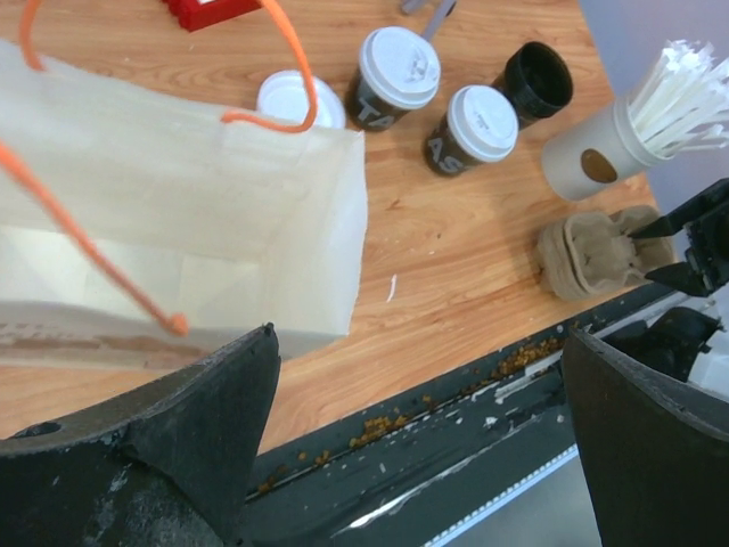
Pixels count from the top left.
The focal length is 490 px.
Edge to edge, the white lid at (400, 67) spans 8 cm.
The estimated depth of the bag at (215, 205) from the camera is 34 cm.
